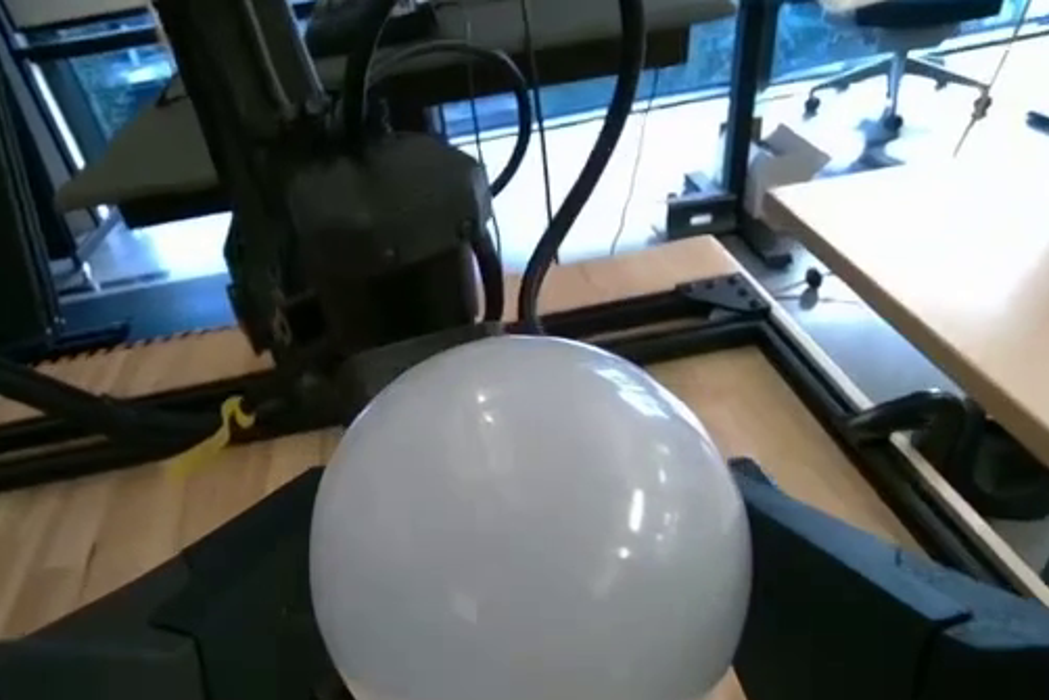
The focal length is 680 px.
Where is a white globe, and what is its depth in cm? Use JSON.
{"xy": [529, 552], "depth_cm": 7.3}
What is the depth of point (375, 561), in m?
0.077
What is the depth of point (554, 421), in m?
0.079
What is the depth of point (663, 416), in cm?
8.4
